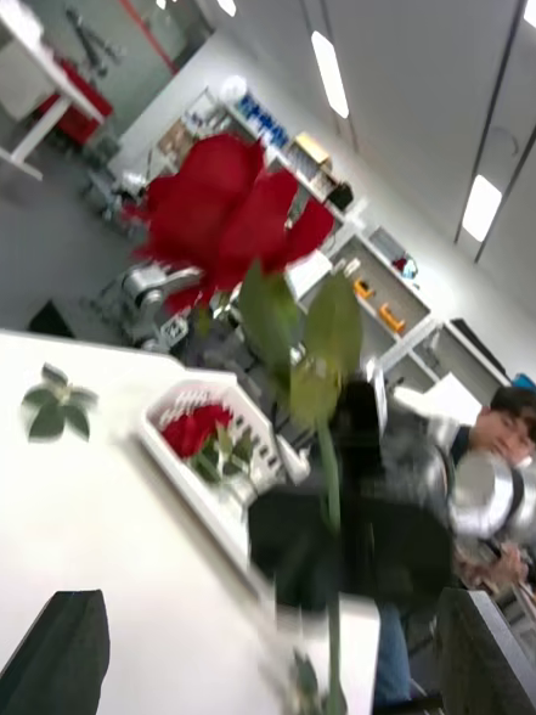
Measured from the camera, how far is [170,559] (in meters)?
0.578

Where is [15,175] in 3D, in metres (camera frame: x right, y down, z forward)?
(-1.973, -1.420, 3.744)

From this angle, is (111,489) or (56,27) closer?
(111,489)

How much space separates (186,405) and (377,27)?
4007mm

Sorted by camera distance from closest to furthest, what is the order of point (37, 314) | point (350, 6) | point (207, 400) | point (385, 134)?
point (207, 400) < point (37, 314) < point (350, 6) < point (385, 134)

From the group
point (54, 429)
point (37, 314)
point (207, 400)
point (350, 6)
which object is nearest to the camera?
point (54, 429)

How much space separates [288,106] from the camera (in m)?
6.143

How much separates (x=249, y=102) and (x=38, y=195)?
3403 mm

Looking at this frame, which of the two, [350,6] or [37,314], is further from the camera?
[350,6]

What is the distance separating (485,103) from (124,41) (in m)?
4.736

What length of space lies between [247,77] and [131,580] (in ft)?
22.909

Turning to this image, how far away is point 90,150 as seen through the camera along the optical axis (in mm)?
6247

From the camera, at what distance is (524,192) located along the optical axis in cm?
371.1

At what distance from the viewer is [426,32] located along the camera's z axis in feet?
10.680

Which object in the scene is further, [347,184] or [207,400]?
[347,184]

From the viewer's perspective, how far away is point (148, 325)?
88.97 inches

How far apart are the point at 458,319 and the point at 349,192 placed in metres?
1.977

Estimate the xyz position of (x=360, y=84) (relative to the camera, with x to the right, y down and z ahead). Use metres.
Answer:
(0.891, -2.637, 4.609)

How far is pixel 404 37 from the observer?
137.51 inches

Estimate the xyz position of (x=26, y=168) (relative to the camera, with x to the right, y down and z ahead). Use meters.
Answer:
(-2.056, -1.609, 4.079)

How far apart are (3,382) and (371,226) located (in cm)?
573.7

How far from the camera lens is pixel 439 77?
351.0 centimetres

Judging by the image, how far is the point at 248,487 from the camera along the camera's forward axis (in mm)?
892
